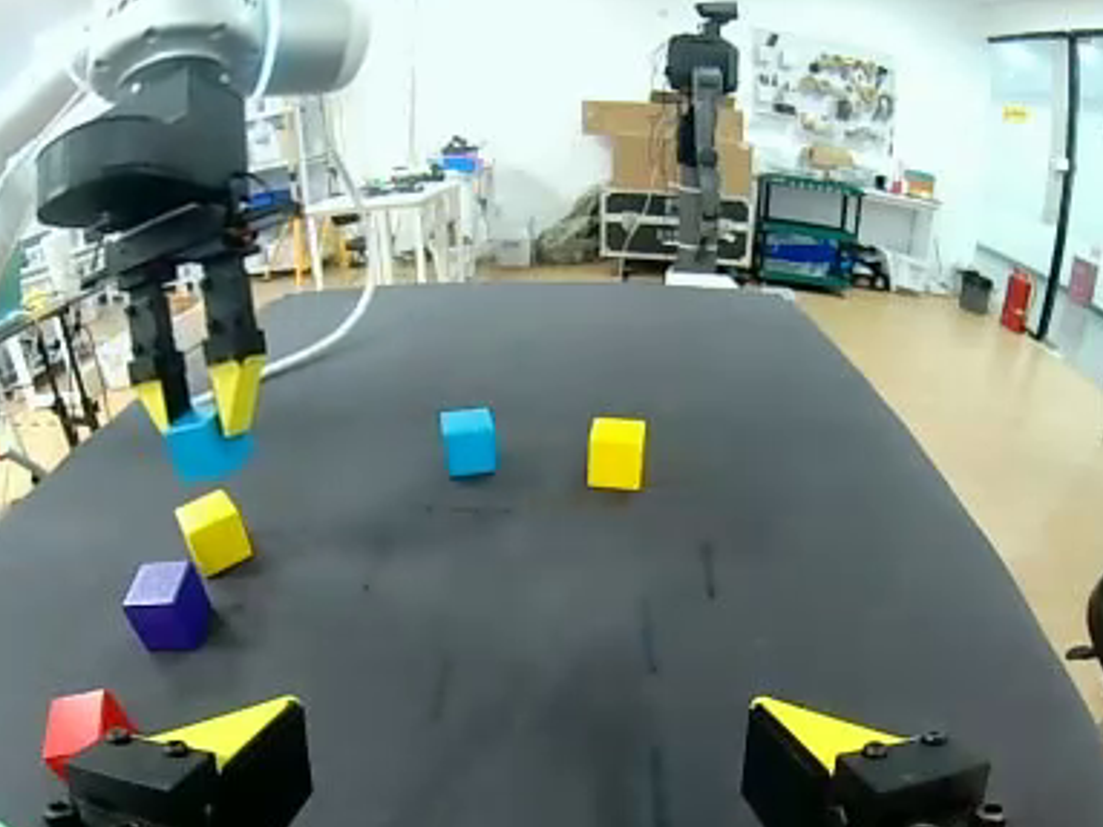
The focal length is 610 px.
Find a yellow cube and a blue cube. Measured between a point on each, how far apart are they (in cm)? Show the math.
Yellow cube: at (620, 453), depth ≈ 34.0 cm
Blue cube: at (465, 442), depth ≈ 35.1 cm
Offset across the image ≈ 8.9 cm
Depth offset = 35.1 - 34.0 = 1.1 cm
Straight-line distance = √(offset across the image² + depth offset²) = √(8.9² + 1.1²) = 9.0 cm
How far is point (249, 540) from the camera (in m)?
0.30
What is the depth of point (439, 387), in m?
0.47
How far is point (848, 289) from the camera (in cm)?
373.7
